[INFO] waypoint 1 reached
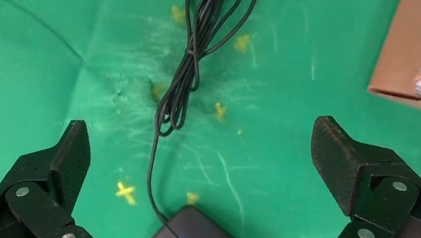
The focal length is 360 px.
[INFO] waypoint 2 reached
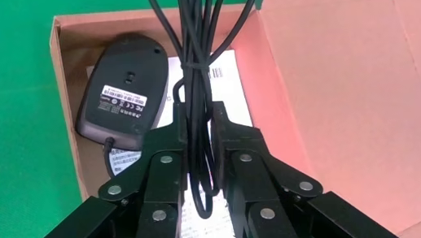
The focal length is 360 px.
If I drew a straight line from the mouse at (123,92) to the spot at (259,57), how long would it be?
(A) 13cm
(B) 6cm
(A) 13cm
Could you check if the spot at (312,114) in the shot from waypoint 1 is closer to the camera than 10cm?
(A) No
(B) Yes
(A) No
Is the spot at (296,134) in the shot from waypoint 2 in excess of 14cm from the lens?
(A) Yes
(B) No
(A) Yes
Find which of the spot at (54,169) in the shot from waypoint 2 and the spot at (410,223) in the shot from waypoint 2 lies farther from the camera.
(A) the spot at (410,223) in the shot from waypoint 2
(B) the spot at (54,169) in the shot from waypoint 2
(A) the spot at (410,223) in the shot from waypoint 2
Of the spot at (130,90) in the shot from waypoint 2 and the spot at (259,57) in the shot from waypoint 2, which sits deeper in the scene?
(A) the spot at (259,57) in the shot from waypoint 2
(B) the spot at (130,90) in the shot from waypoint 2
(A) the spot at (259,57) in the shot from waypoint 2
